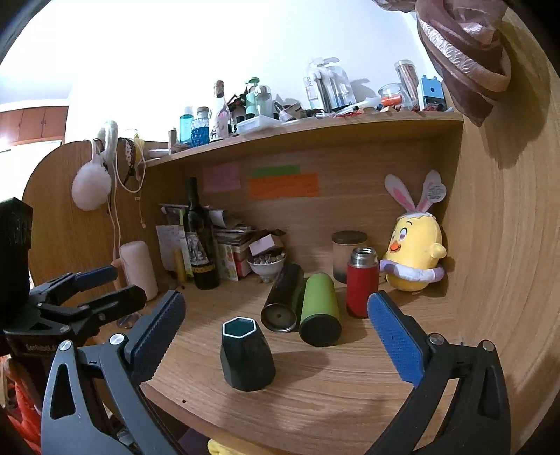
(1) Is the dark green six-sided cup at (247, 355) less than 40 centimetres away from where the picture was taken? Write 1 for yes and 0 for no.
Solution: 1
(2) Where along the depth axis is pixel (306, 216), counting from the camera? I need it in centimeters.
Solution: ~60.8 centimetres
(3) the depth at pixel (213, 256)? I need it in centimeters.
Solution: ~56.2 centimetres
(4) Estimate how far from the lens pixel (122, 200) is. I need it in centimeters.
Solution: ~48.3 centimetres
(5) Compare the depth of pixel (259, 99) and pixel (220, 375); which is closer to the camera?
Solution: pixel (220, 375)
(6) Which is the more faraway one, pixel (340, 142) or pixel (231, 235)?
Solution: pixel (231, 235)
